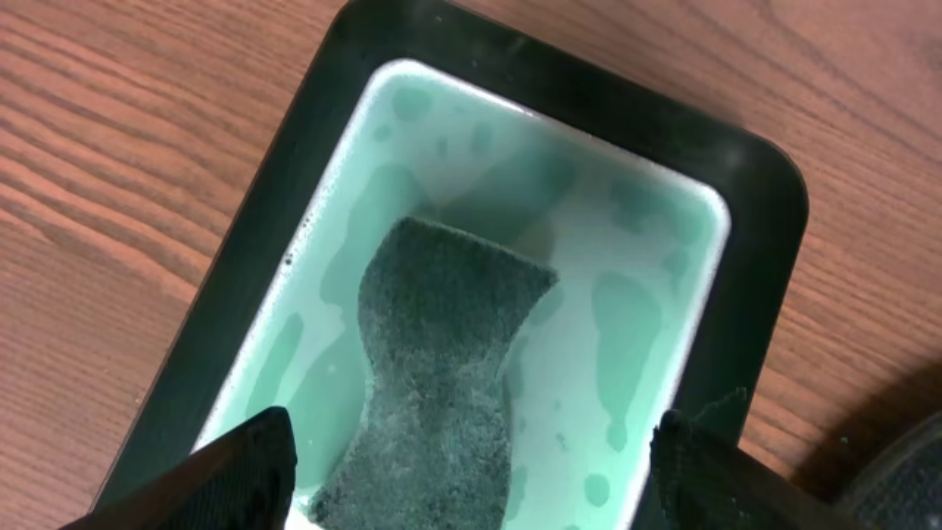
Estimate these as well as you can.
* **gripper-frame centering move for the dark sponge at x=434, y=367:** Left 0.5 inches; down 1.2 inches.
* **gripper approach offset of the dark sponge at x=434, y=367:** 2.4 inches.
